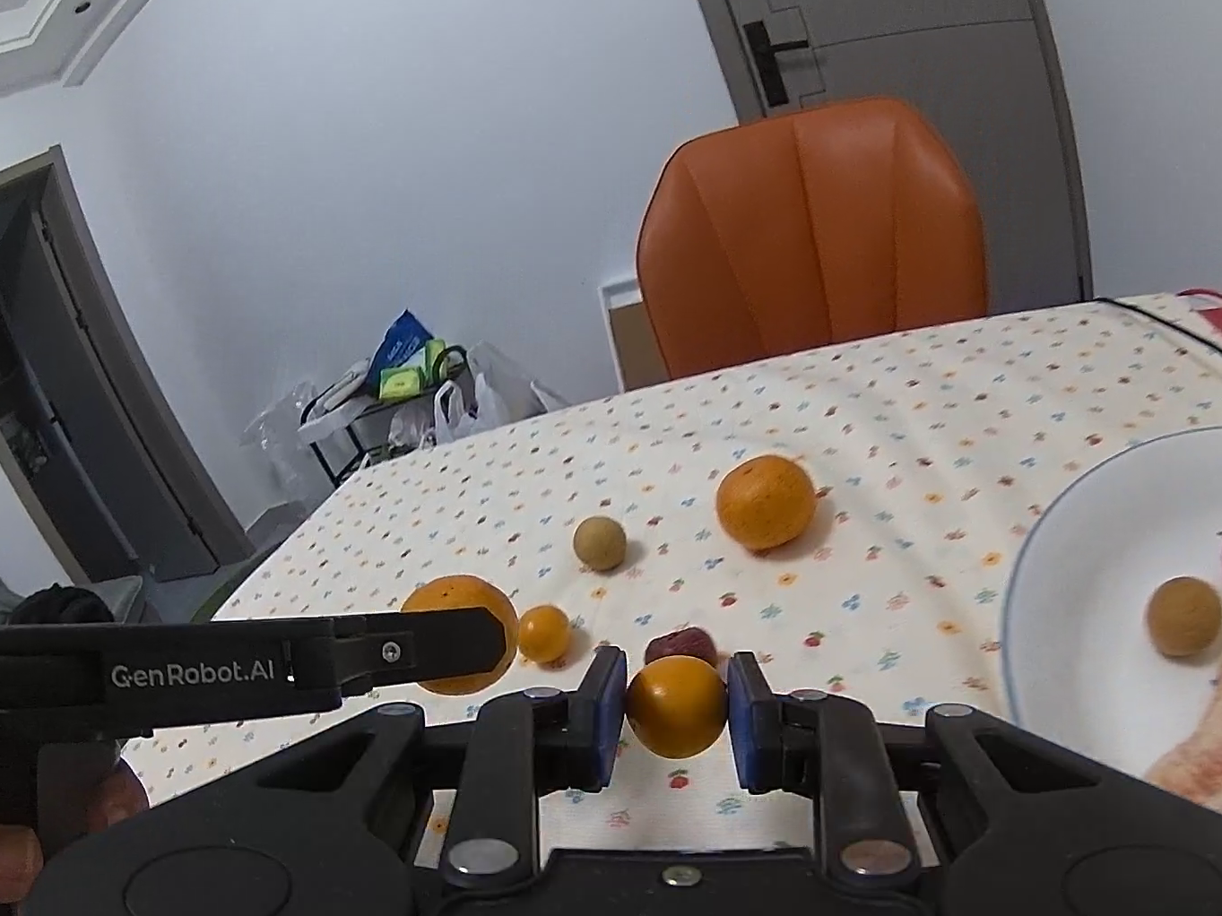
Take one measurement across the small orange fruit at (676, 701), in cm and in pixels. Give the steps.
Physical size ~ 2.0 cm
Opposite edges: (676, 656), (676, 759)
Size in pixels = 759 - 656 = 103 px
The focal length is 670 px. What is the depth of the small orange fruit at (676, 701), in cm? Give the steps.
Distance = focal length * physical size / size in pixels = 670 * 2.0 / 103 = 13.0 cm
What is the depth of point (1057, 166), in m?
1.454
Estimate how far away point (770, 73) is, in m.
1.466
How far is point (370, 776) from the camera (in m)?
0.069
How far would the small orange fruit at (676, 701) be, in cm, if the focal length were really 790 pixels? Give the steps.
Distance = focal length * physical size / size in pixels = 790 * 2.0 / 103 = 15.3 cm
